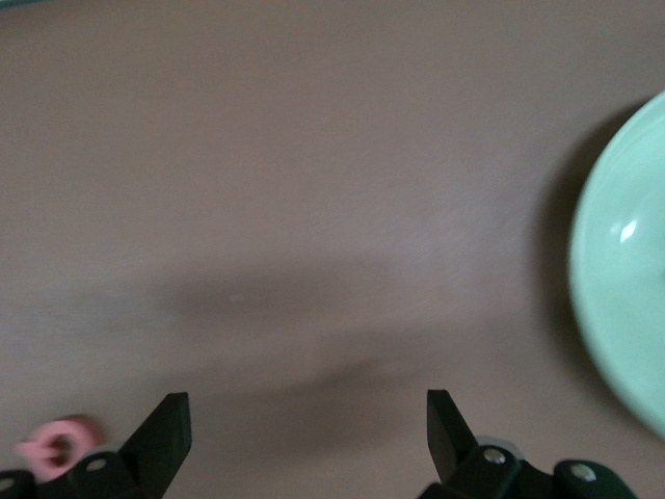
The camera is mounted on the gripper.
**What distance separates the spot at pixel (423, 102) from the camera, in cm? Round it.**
23 cm.

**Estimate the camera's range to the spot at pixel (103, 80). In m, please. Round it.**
0.24 m.

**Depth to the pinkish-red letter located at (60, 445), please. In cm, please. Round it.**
22 cm.

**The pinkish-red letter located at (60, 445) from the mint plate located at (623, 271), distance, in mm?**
325 mm.

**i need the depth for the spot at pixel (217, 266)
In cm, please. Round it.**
23 cm.

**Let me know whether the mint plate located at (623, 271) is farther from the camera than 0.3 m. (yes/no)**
No.

